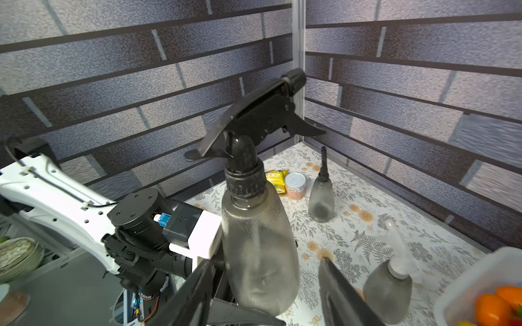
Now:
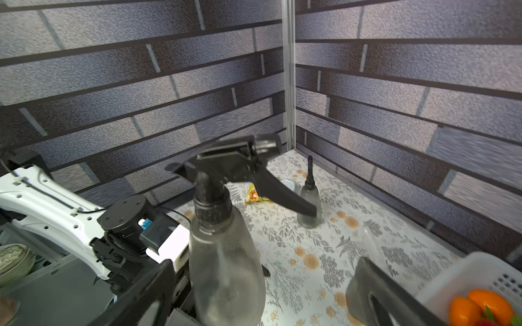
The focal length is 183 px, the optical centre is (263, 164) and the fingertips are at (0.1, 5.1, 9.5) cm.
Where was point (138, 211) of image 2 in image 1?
[151, 205]
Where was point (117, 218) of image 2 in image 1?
[128, 212]
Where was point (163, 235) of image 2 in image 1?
[189, 224]
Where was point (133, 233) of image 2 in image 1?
[147, 228]
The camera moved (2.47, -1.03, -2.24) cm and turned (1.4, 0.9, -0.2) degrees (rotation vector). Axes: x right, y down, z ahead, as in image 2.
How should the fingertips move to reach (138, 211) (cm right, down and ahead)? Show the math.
Same point in image 1: (151, 205)
Lens distortion: small
With the camera's turn undone = (151, 205) rotated by (-1.4, -0.9, 0.2) degrees = (146, 210)
Parallax in x = 146 - 138 = 8 px, too small to triangulate
Estimated depth ~ 24.2 cm
Right of the camera ~ -16.6 cm
Down from the camera ~ 5.8 cm
From the fingertips = (right, down, depth) - fingertips = (-16.6, 5.8, 24.2) - (0.1, 5.1, 9.5) = (-16.7, 0.7, 14.7) cm
Between the fingers? no
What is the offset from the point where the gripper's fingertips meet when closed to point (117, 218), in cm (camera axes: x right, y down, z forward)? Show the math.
Same point in image 1: (128, 212)
Lens distortion: small
With the camera's turn undone = (128, 212) rotated by (-1.4, -0.9, 0.2) degrees = (122, 217)
Parallax in x = 122 - 117 = 5 px, too small to triangulate
Estimated depth ~ 24.2 cm
Right of the camera ~ -19.5 cm
Down from the camera ~ 6.6 cm
From the fingertips = (right, down, depth) - fingertips = (-19.5, 6.6, 24.2) - (0.1, 5.1, 9.5) = (-19.6, 1.5, 14.7) cm
Between the fingers? no
